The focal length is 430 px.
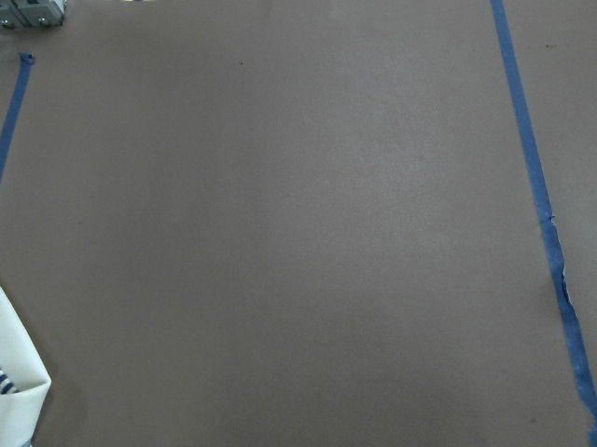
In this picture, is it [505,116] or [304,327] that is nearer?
[304,327]

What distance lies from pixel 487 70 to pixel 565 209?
0.125m

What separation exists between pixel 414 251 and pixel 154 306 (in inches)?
6.99

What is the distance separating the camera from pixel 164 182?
32.1 cm

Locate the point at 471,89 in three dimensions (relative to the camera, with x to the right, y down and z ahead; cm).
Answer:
(13.3, -10.3, 33.5)

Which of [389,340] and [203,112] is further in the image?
[203,112]

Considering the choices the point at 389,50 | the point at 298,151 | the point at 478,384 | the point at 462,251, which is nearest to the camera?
the point at 478,384

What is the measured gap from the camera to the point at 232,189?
315 mm

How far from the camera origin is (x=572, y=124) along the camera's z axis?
12.55 inches

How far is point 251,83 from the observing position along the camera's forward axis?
1.147 ft

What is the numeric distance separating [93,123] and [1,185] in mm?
83

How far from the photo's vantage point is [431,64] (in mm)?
346

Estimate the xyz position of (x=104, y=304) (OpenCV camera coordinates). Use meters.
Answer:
(-0.131, 0.055, 0.289)

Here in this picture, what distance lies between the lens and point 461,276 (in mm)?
282

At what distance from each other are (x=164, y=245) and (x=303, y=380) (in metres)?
0.132

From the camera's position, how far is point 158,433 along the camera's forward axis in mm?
258

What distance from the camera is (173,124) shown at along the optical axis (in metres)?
0.339

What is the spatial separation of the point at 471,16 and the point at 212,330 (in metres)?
0.327

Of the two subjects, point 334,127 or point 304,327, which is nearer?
point 304,327

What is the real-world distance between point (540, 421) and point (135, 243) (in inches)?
11.00

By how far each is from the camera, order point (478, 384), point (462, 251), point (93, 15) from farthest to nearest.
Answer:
point (93, 15), point (462, 251), point (478, 384)

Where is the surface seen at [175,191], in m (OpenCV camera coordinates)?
(-0.091, -0.023, 0.317)

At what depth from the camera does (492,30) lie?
35.5 centimetres
